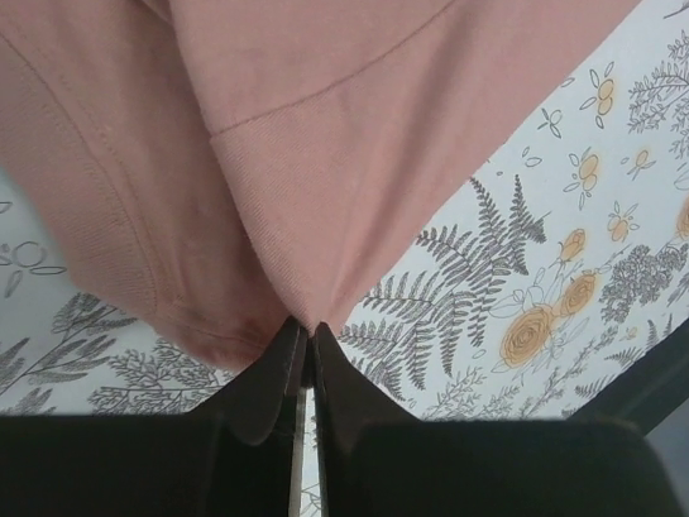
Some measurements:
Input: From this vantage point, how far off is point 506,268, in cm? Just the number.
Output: 25.4
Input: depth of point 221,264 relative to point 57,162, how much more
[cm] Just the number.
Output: 3.3
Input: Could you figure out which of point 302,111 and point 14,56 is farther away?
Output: point 302,111
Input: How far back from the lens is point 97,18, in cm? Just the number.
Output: 12.0
